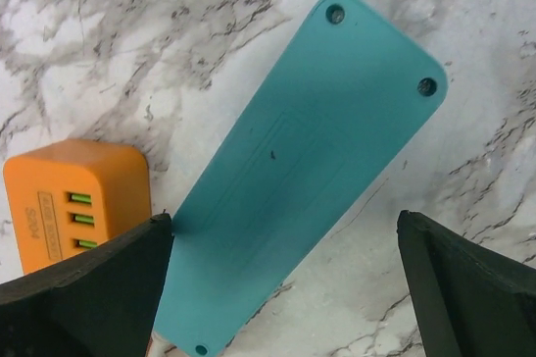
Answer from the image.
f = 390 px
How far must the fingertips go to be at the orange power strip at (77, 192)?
8.9 cm.

